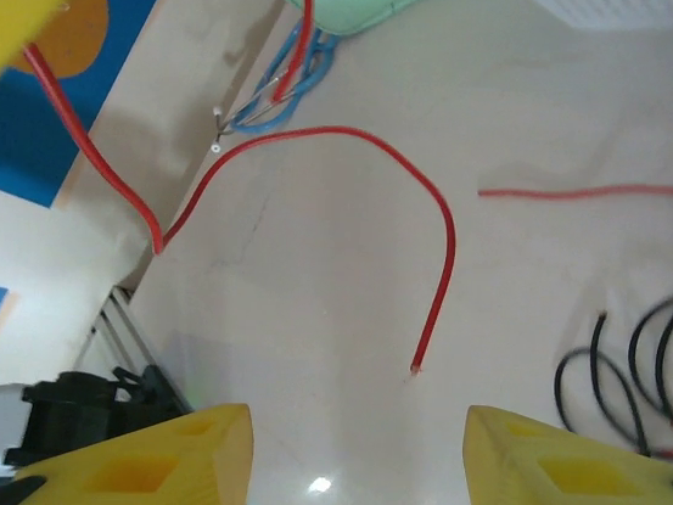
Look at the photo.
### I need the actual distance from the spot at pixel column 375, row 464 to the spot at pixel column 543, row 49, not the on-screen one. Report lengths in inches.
About 12.7 inches apart.

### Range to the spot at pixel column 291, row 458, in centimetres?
I'd estimate 38.2 centimetres.

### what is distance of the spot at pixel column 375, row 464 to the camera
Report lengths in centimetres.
The spot at pixel column 375, row 464 sits about 32.8 centimetres away.

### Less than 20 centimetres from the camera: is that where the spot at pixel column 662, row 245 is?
no

